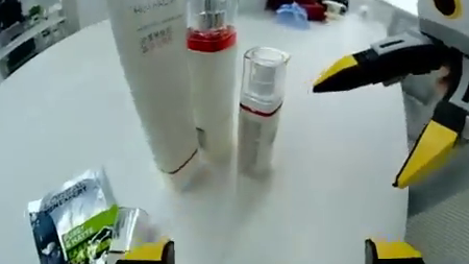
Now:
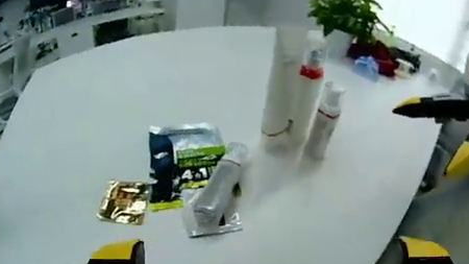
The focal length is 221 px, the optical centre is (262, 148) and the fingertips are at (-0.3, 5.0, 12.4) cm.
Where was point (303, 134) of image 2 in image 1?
[228, 142]
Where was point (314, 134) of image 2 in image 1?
[244, 140]
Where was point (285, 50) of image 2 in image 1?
[142, 16]
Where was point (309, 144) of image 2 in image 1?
[242, 159]
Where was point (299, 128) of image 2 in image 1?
[219, 136]
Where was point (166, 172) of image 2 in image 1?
out of view
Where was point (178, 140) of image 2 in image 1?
[60, 215]
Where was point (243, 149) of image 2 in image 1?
[139, 216]
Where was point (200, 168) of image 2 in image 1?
[96, 260]
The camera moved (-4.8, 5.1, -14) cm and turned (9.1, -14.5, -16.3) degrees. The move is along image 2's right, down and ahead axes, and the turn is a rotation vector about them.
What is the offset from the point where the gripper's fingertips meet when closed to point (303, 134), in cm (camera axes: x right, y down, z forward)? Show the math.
Same point in image 1: (228, 142)
Lens distortion: small
Without the rotation = (228, 142) rotated by (-9.1, 14.5, 16.3) degrees = (282, 176)
Disparity in y = 176 - 134 = 42 px
Pixels from centre = 176 - 148 = 28 px
Depth = (focal length * move down - pixels from centre * move ahead) / disparity = (221 * 5.1 - 28 * (-14)) / 42 = (1127.1 - (-392)) / 42 = 1519.1 / 42 = 36.2 cm
Right of the camera = (x - centre x) * depth / focal length = (303 - 262) * 36.2 / 221 = 6.7 cm
Down from the camera = (y - centre y) * depth / focal length = (134 - 148) * 36.2 / 221 = -2.3 cm
From the fingertips = (right, down, depth) - fingertips = (6.7, -2.3, 36.2) - (-0.3, 5.0, 12.4) = (7.0, -7.3, 23.8) cm
Would the fingertips close on that exact spot? no
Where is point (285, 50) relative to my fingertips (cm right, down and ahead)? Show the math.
Same point in image 1: (142, 16)
Lens distortion: too large to triangulate
Estimated depth: about 24.2 cm
Right of the camera: about 2.6 cm
Down from the camera: about -11.6 cm
From the fingertips = (right, down, depth) - fingertips = (2.6, -11.6, 24.2) - (-0.3, 5.0, 12.4) = (2.9, -16.6, 11.8) cm
Would the fingertips close on that exact spot? no
